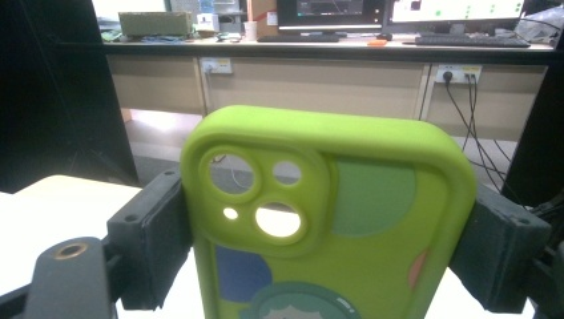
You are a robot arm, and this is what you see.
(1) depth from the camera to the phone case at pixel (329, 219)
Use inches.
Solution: roughly 3.1 in
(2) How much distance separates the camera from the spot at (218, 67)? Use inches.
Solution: roughly 62.3 in
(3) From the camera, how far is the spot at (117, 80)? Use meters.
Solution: roughly 1.792 m
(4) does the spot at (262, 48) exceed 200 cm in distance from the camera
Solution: no
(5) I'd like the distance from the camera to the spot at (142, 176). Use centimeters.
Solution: roughly 180.4 cm
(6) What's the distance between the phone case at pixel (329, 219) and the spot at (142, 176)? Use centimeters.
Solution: roughly 193.9 cm
